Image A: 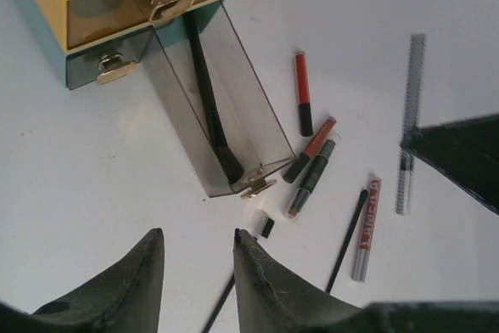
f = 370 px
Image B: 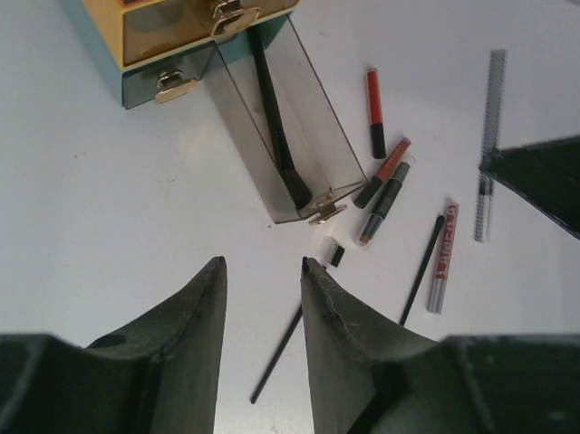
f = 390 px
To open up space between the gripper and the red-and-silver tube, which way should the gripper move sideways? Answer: left
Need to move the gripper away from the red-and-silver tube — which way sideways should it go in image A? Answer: left
